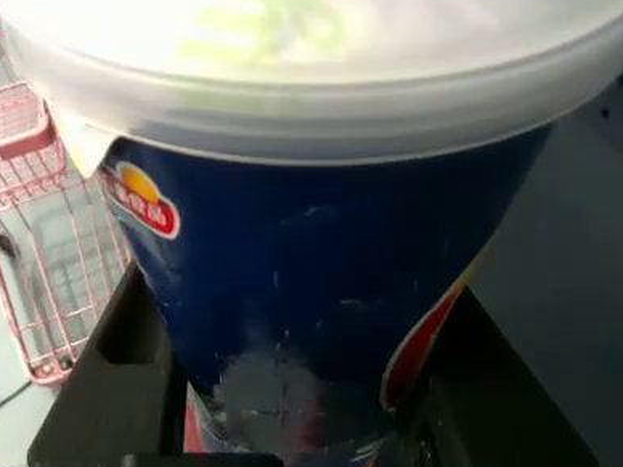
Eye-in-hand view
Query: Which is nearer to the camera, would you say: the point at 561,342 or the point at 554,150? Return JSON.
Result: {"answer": "point at 561,342"}
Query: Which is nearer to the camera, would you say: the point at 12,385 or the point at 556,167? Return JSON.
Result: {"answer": "point at 556,167"}
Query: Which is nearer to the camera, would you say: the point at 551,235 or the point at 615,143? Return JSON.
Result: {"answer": "point at 551,235"}
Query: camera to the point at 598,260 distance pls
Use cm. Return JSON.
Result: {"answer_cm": 31.1}
